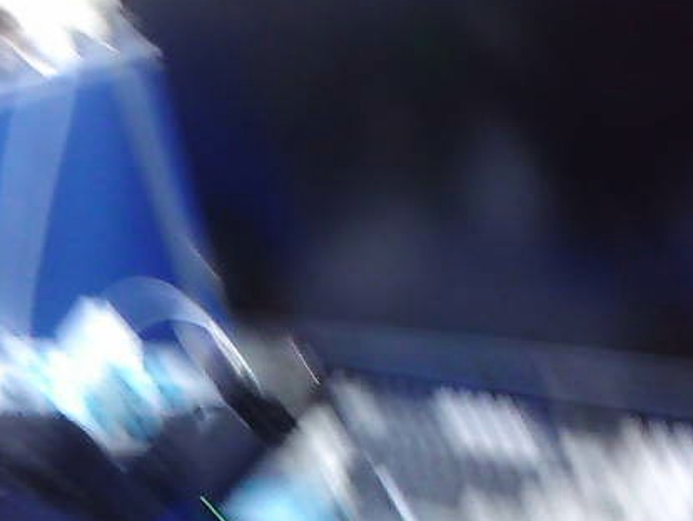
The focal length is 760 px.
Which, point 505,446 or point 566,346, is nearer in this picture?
point 566,346

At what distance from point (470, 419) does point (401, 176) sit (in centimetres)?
29.9

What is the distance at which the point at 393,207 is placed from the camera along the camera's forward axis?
1.817 ft

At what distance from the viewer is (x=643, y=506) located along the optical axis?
1.975 feet

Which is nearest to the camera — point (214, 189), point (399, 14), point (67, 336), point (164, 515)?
point (164, 515)

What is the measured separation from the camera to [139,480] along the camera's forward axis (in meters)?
0.32

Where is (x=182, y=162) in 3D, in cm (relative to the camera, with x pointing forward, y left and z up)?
(63.1, 13.7, 8.2)

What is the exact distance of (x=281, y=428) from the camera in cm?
35.3

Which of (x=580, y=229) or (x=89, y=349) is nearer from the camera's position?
(x=580, y=229)

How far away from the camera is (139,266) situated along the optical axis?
0.89 m

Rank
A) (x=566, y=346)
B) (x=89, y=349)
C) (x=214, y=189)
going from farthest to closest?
(x=89, y=349), (x=214, y=189), (x=566, y=346)

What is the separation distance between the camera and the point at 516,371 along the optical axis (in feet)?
1.90

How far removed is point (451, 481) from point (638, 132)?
35.9 centimetres

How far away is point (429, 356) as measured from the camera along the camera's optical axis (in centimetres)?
61.0

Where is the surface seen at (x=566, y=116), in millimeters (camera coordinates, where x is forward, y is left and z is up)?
(461, -132, 87)

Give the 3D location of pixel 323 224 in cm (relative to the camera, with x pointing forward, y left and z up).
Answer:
(59.3, 1.8, 2.8)

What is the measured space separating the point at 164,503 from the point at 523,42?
1.053 ft

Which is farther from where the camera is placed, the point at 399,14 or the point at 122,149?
the point at 122,149

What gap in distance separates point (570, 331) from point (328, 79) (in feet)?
0.80

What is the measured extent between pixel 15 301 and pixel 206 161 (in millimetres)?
305

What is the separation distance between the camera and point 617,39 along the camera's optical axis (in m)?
0.43

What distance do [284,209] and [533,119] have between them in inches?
8.47

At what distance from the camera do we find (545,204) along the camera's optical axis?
49.7 cm
